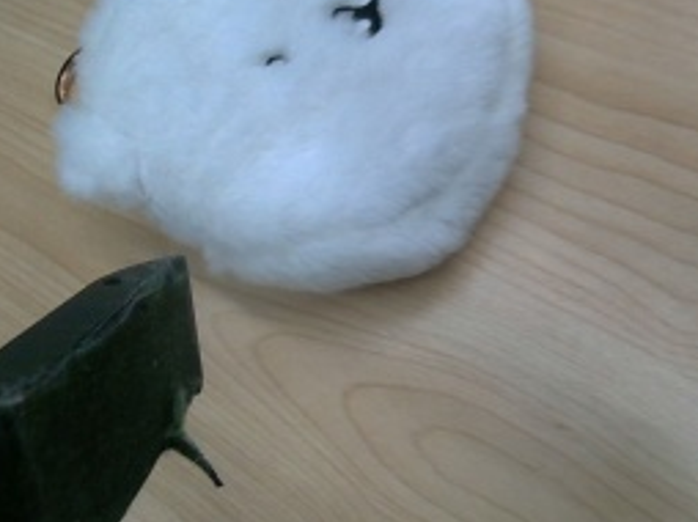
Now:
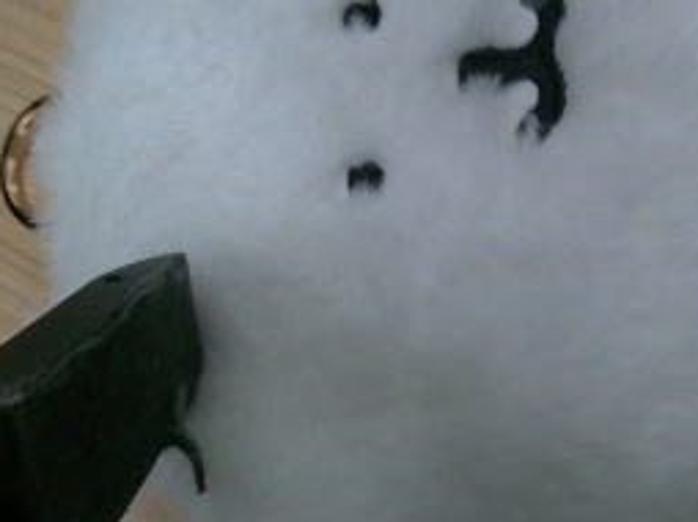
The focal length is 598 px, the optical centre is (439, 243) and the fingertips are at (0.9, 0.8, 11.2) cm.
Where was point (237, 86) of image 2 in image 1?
[209, 10]
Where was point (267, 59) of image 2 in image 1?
[228, 0]
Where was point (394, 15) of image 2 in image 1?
out of view
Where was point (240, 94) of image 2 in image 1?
[210, 15]
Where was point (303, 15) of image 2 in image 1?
out of view
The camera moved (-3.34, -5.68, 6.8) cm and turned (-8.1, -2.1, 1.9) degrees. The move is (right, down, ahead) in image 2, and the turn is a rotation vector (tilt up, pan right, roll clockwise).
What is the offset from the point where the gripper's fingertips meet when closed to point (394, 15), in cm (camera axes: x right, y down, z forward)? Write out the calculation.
Same point in image 1: out of view, so can't triangulate
Depth ≈ 10.3 cm
Right of the camera = (x − centre x) × depth / focal length = (394 − 439) × 10.3 / 598 = -0.8 cm
Down from the camera = (y − centre y) × depth / focal length = (15 − 243) × 10.3 / 598 = -3.9 cm
Offset = (right, down, depth) − fingertips = (-0.8, -3.9, 10.3) − (0.9, 0.8, 11.2) = (-1.7, -4.7, -0.9) cm
Between the fingers? no
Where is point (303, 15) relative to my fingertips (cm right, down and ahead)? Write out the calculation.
Same point in image 1: out of view, so can't triangulate
Depth ≈ 10.6 cm
Right of the camera = (x − centre x) × depth / focal length = (303 − 439) × 10.6 / 598 = -2.4 cm
Down from the camera = (y − centre y) × depth / focal length = (15 − 243) × 10.6 / 598 = -4.0 cm
Offset = (right, down, depth) − fingertips = (-2.4, -4.0, 10.6) − (0.9, 0.8, 11.2) = (-3.3, -4.8, -0.6) cm
Between the fingers? no
